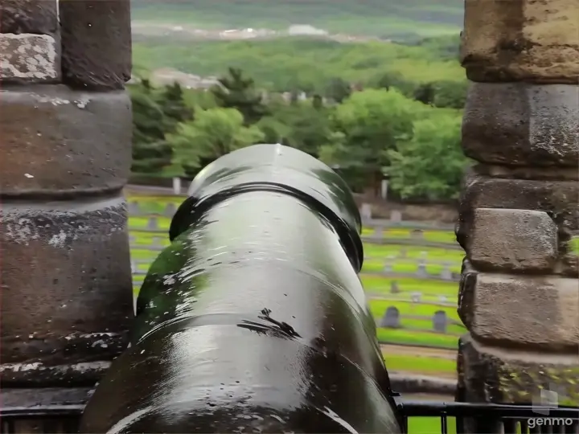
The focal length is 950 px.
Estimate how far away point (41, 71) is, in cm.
262.4
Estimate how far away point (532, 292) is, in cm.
290.5
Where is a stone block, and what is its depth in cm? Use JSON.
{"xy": [521, 310], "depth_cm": 291.5}
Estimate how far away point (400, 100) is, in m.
3.79
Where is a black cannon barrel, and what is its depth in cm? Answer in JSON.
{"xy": [252, 313], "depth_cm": 212.8}
